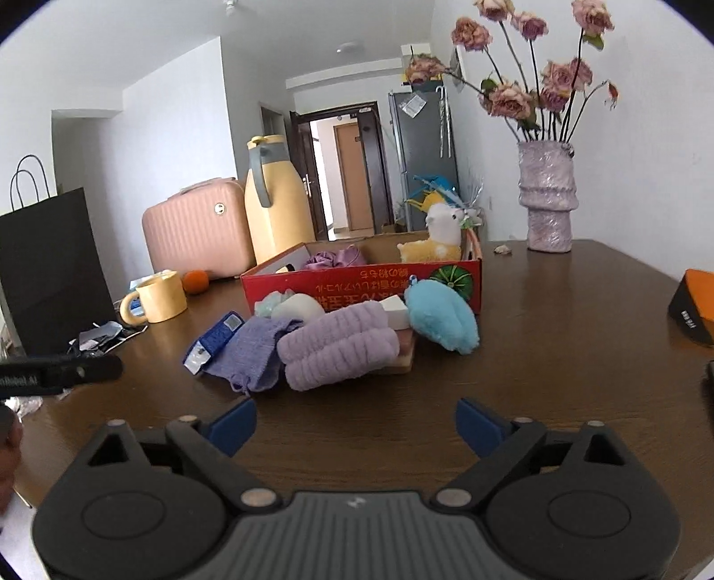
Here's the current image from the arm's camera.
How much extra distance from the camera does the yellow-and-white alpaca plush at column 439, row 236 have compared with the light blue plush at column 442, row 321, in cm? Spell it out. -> Twenty-three centimetres.
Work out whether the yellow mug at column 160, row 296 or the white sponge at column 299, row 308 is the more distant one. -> The yellow mug.
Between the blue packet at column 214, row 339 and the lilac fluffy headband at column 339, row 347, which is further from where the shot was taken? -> The blue packet.
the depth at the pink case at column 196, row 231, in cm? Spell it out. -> Seventy-one centimetres.
